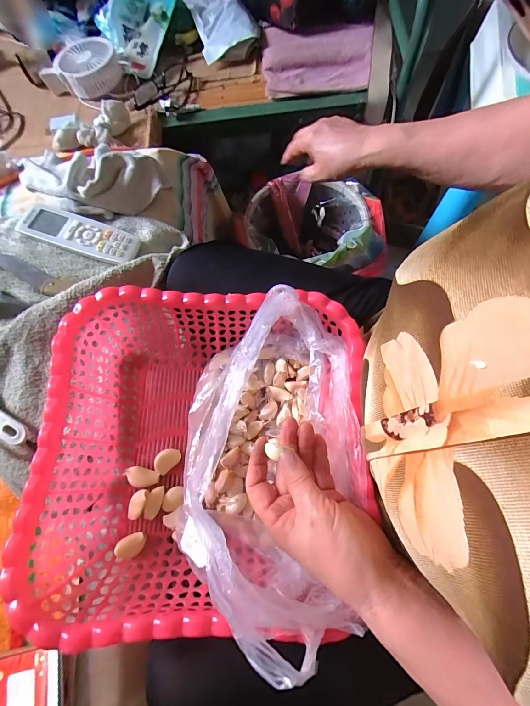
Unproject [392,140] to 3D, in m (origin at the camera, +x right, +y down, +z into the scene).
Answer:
(0.152, -0.252, 0.389)

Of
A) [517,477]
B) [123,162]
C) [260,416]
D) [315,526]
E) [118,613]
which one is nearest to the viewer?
[517,477]

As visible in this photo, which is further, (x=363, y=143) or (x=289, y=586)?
(x=363, y=143)

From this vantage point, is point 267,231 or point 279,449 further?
point 267,231

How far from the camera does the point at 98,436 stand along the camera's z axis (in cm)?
34.9

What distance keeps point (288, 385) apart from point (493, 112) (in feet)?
1.169

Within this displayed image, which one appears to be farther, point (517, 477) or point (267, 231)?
point (267, 231)

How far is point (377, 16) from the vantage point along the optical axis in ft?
2.103

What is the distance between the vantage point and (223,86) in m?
0.692

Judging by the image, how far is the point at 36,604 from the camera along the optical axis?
10.23 inches

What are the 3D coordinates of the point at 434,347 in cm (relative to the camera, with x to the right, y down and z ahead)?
(10.4, -0.4, 20.1)

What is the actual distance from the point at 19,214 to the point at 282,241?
529mm

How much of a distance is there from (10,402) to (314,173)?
486mm

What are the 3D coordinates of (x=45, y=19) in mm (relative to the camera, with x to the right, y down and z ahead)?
(-519, -789, 775)

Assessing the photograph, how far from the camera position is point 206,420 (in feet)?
1.004

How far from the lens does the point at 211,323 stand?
38.4 centimetres

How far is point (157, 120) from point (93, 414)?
0.612 metres

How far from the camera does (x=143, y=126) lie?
0.672m

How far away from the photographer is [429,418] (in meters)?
0.201

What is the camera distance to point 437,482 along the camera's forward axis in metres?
0.197

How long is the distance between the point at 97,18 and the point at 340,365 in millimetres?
975

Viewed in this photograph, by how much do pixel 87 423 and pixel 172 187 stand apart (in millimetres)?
389

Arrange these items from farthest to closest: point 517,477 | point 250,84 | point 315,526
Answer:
point 250,84 > point 315,526 > point 517,477
